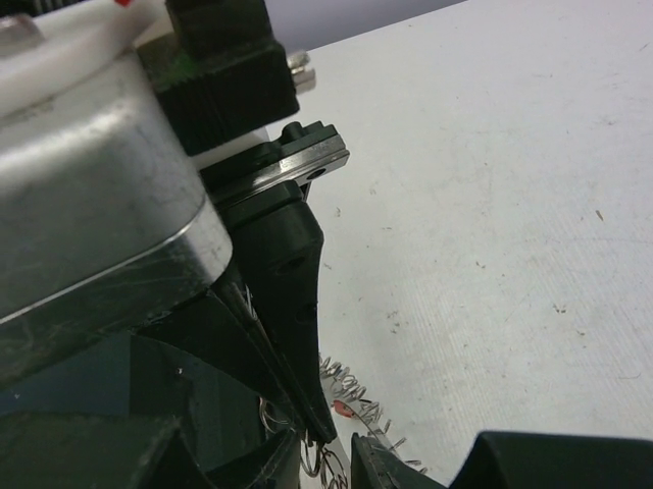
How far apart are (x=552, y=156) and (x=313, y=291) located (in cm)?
39.8

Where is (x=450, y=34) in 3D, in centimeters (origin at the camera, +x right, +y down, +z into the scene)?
(16.5, -27.4, 52.1)

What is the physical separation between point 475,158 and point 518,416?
257mm

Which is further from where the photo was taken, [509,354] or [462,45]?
[462,45]

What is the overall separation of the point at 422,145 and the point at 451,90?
8.8 centimetres

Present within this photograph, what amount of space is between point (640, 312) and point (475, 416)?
0.165m

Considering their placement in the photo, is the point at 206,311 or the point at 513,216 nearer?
the point at 206,311

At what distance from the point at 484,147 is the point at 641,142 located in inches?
5.90

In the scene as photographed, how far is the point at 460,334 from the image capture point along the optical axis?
35.9cm

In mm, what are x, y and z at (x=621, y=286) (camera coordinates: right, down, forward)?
(260, 38, 347)

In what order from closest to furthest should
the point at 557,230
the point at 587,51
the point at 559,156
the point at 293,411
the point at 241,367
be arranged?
the point at 241,367
the point at 293,411
the point at 557,230
the point at 559,156
the point at 587,51

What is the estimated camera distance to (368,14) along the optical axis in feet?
2.006

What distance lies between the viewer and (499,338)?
0.351 meters

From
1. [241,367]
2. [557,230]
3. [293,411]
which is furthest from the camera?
[557,230]

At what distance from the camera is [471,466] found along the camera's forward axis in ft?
0.148

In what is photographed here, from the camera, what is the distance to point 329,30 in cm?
62.6

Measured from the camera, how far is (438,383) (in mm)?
346

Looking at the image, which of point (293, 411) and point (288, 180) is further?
point (293, 411)

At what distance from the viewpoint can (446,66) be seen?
1.634ft

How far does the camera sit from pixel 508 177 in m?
0.415

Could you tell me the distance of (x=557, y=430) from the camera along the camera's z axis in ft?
1.028

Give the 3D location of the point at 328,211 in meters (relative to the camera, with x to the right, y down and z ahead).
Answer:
(0.004, -0.035, 0.444)

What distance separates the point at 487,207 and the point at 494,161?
57 mm
